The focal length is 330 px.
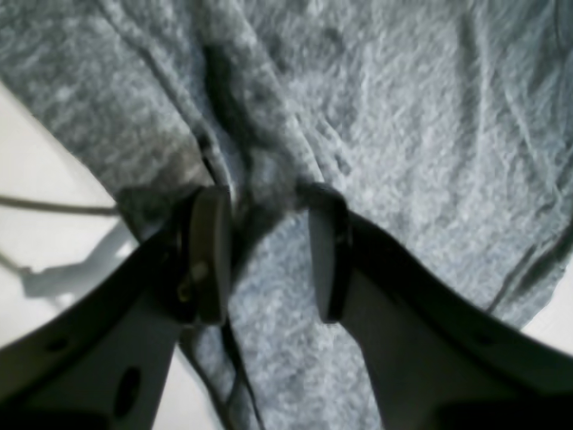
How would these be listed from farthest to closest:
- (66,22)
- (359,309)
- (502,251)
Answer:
(502,251) > (66,22) > (359,309)

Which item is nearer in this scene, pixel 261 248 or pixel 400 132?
pixel 261 248

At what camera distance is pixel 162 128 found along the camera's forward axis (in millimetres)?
117

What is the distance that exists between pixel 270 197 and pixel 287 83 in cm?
5.5

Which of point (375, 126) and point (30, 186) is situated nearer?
point (30, 186)

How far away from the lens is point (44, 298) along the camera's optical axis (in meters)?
0.118

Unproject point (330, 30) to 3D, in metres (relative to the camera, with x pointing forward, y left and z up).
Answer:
(0.153, -0.020, 0.085)

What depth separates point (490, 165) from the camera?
8.22 inches

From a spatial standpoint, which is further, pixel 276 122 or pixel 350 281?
pixel 276 122

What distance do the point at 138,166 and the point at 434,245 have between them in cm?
16.7

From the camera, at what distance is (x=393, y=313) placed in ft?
0.230

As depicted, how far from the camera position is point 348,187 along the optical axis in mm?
168

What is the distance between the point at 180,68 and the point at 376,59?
99 mm

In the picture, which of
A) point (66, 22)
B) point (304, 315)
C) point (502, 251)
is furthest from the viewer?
point (502, 251)

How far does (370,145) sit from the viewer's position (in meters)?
0.171

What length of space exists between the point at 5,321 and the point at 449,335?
0.144m

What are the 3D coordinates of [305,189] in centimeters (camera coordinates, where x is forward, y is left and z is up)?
(12.8, -0.7, 1.0)

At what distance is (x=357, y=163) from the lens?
16.9 centimetres

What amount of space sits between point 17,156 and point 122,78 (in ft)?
0.151

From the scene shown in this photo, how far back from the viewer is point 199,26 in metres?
0.125

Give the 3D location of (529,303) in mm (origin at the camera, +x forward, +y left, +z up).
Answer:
(239, -171, -62)

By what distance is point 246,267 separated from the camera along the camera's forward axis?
0.131m

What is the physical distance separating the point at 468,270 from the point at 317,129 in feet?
0.457
